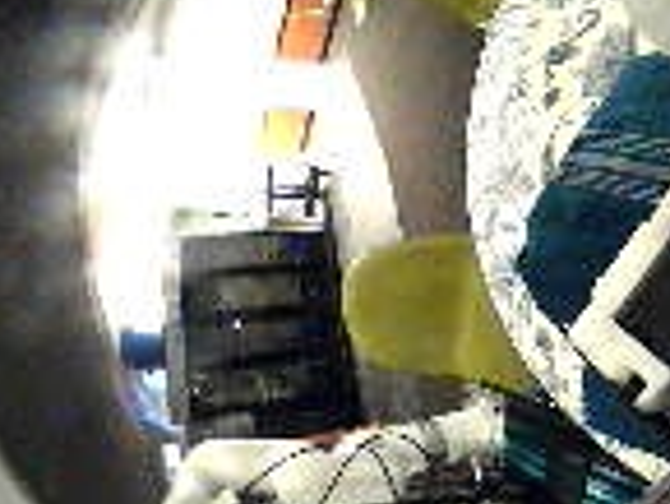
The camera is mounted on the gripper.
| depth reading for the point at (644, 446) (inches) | 9.3 |
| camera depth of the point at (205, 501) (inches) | 17.2 |
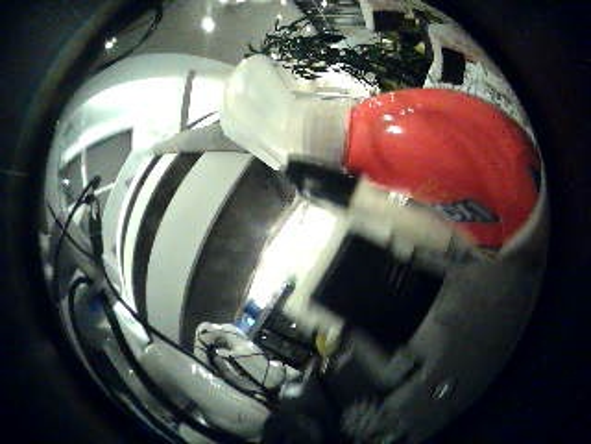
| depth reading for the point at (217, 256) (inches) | 73.5 |
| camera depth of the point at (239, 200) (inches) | 78.1 |
